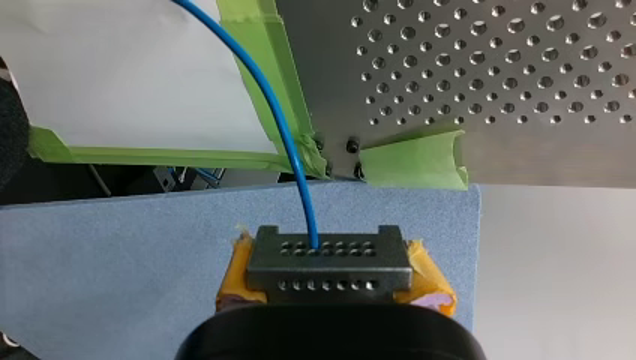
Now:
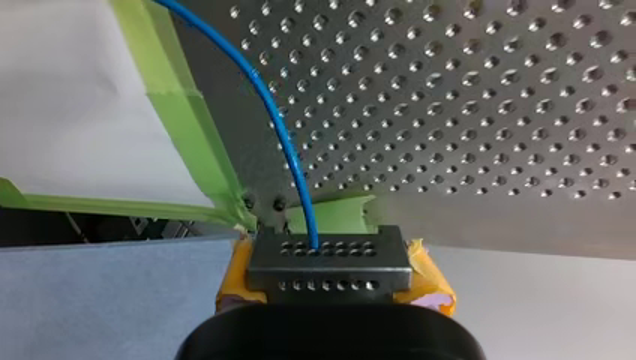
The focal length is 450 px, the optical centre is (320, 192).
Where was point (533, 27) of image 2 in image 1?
out of view
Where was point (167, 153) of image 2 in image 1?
[233, 93]
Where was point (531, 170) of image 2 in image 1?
out of view
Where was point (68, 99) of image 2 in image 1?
[126, 34]
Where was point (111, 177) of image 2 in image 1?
[167, 124]
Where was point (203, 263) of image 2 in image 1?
[264, 213]
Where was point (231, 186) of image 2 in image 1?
[301, 127]
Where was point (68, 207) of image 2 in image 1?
[114, 159]
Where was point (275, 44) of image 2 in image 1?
out of view
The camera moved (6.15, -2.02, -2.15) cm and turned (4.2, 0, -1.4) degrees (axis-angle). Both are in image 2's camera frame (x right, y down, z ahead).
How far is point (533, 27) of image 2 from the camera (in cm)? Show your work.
Match in image 1: out of view, so can't triangulate
Depth ≈ 22.8 cm
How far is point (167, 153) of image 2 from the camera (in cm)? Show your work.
Match in image 1: (233, 93)
Lens distortion: small
Without the rotation = (233, 93) rotated by (-4.2, 0, 1.4) degrees = (236, 125)
Disparity in x = 236 - 167 = 69 px
Pixels from centre = 236 - 320 = -84 px
Depth = (focal length × move right - pixels from centre × move ahead) / disparity = (450 × 6.15 - (-84) × (-2.15)) / 69 = (2767.5 - 180.6) / 69 = 2586.9 / 69 = 37.5 cm
